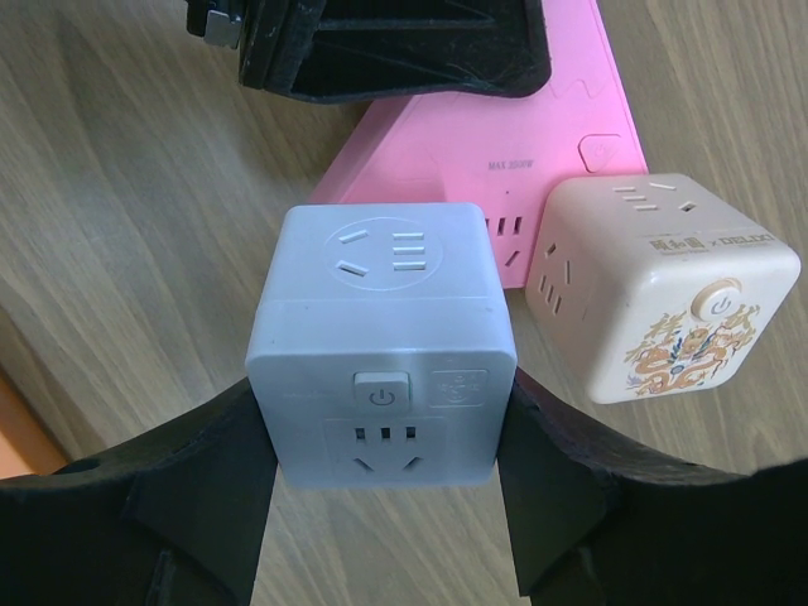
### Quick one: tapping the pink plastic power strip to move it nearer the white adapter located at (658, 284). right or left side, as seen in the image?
left

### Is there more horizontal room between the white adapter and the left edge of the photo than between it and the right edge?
yes

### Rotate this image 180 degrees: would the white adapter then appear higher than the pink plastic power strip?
yes

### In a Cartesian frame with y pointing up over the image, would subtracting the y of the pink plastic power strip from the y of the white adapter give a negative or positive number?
negative

